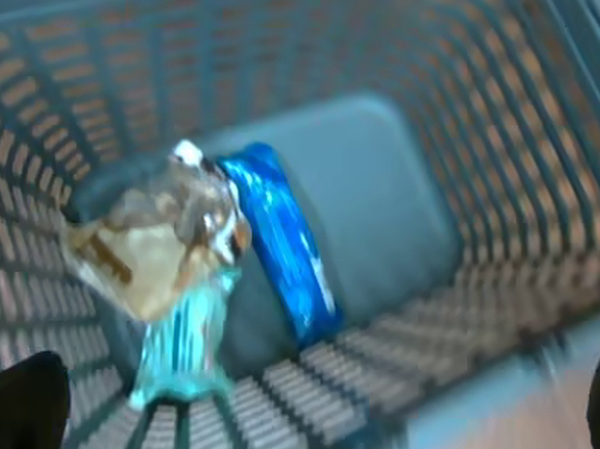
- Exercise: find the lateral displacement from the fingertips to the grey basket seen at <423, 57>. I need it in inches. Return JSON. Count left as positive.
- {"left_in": -3.8}
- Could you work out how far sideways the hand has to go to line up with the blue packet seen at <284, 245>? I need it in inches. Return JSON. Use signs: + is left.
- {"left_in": 1.4}
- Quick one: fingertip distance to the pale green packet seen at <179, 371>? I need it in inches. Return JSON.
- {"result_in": 13.9}
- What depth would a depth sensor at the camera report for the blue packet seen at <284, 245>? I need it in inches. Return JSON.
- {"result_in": 18.3}
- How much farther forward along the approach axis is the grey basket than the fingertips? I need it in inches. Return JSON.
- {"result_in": 16.6}
